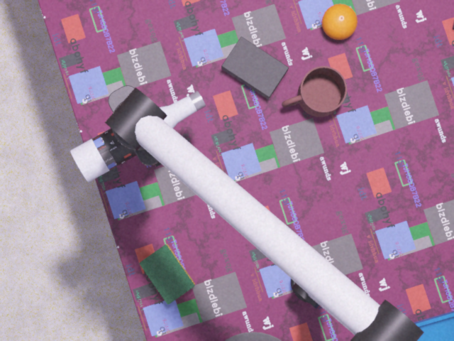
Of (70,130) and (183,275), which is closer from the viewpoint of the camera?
(183,275)

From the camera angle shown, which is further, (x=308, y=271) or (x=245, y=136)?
(x=245, y=136)

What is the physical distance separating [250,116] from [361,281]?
1.232 feet

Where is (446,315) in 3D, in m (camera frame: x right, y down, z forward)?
(0.409, 0.270, 1.739)

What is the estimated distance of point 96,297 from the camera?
2456 millimetres

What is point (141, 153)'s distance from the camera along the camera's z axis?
1.376 metres

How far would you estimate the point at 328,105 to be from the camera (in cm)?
178.1

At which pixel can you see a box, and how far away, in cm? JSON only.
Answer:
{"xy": [255, 67], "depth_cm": 175.2}

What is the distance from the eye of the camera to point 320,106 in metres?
1.781

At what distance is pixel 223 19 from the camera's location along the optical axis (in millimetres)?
1794

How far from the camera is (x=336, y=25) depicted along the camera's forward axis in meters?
1.735

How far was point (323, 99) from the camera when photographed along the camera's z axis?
1781mm

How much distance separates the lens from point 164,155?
1208 mm

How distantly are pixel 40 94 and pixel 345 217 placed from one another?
105.5cm

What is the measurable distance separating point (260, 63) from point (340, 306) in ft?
2.519

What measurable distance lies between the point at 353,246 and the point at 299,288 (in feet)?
0.588

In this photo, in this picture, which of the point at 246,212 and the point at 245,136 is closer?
the point at 246,212

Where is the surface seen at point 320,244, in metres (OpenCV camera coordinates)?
(0.178, 0.140, 1.769)
